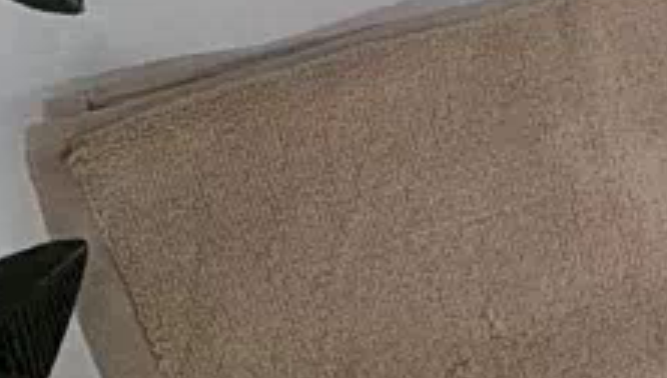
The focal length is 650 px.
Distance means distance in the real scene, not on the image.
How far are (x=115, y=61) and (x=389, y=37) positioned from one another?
0.105 meters

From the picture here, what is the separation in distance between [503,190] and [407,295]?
0.188 feet

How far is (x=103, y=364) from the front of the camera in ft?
0.750

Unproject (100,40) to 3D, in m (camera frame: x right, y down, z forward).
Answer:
(-0.085, -0.054, 0.231)

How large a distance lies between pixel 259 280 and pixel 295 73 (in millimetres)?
78

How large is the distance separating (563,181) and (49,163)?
19.8cm

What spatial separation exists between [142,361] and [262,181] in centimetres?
7.5

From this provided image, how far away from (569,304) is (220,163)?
0.149 m

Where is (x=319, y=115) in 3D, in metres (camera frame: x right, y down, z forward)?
(-0.005, -0.028, 0.246)

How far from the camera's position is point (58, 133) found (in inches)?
8.90

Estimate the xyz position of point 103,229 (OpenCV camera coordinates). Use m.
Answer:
(-0.081, 0.014, 0.229)

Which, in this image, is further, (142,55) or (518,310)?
(518,310)

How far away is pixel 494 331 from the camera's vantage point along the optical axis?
259 mm

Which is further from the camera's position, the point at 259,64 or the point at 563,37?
the point at 563,37

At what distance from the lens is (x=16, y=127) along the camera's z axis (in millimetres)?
224

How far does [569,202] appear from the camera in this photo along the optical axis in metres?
0.269

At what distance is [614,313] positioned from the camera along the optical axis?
271 millimetres

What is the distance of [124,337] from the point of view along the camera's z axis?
0.230m

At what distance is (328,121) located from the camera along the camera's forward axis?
9.73 inches

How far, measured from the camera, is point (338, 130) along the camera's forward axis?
0.248m

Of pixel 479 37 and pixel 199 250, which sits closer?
pixel 199 250
